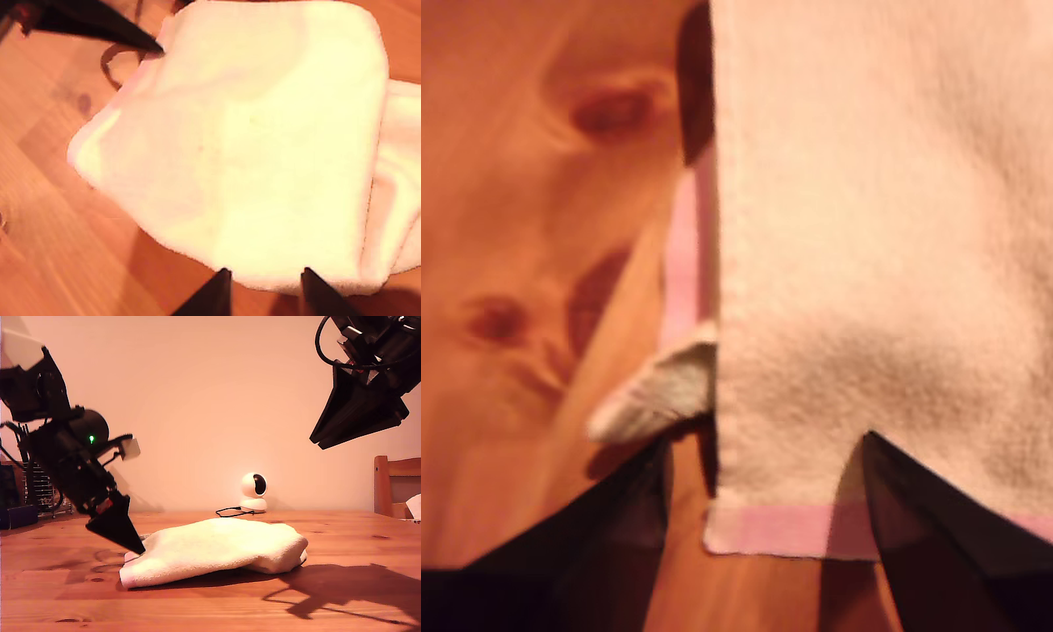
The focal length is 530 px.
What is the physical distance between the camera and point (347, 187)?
0.249 m

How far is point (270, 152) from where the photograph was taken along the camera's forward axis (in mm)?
273

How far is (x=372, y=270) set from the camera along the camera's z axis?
0.789ft

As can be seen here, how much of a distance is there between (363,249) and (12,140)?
27.8cm

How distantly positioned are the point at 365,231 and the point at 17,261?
23.1 centimetres

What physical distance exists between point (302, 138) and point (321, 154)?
14 millimetres

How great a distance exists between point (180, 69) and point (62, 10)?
0.245ft

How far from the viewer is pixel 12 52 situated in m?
0.450

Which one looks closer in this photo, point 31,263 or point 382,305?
point 382,305

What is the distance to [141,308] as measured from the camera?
31.3 cm

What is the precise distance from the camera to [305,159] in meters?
0.264

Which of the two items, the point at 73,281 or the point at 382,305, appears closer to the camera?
the point at 382,305

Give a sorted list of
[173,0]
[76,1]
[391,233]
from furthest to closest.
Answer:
[173,0]
[76,1]
[391,233]

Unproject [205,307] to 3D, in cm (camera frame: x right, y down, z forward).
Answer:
(-0.1, 3.0, 10.7)

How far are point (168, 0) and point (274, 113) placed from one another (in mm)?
175

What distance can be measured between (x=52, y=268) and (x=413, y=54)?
0.261 meters

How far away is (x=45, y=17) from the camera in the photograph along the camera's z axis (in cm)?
35.1

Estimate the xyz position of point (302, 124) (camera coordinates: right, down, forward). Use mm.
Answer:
(47, -18, 271)

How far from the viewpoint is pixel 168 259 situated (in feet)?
1.046

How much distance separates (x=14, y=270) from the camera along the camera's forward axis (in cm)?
35.7

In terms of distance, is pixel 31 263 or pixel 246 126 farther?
pixel 31 263

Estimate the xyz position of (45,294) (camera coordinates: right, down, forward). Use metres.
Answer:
(-0.103, 0.086, 0.342)

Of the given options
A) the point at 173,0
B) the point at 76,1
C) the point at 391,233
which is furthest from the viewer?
the point at 173,0
